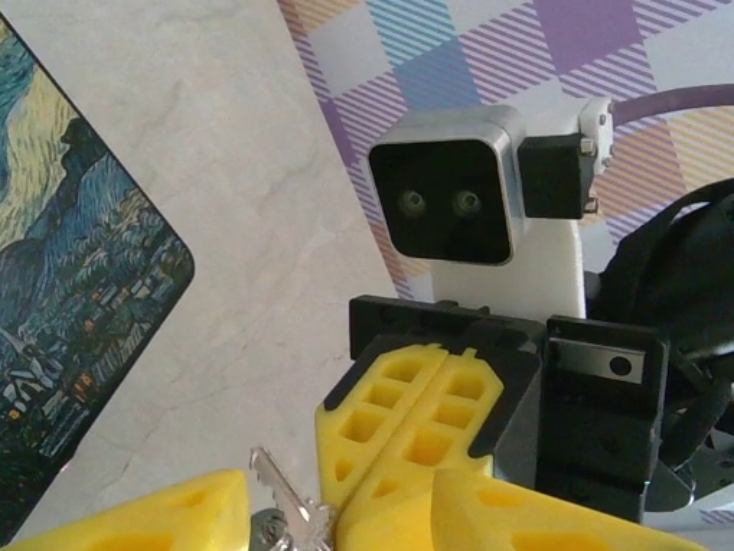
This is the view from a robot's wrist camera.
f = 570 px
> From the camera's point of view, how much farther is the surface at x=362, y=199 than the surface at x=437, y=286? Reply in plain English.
Seen from the camera, the surface at x=362, y=199 lies further off than the surface at x=437, y=286 by about 57.7 centimetres.
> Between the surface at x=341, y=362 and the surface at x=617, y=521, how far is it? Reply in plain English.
In the real scene, the surface at x=617, y=521 and the surface at x=341, y=362 are separated by 49.7 centimetres, point to point.
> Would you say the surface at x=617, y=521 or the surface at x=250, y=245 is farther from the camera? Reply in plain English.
When the surface at x=617, y=521 and the surface at x=250, y=245 are compared by camera distance, the farther is the surface at x=250, y=245.
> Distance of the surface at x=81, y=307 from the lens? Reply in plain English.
By my estimate, the surface at x=81, y=307 is 23.0 centimetres from the camera.
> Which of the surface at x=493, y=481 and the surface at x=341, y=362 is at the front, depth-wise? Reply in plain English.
Of the surface at x=493, y=481 and the surface at x=341, y=362, nearest the camera position is the surface at x=493, y=481.
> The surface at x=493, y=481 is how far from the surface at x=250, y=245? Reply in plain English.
Straight-line distance, the surface at x=250, y=245 to the surface at x=493, y=481: 42.2 centimetres.
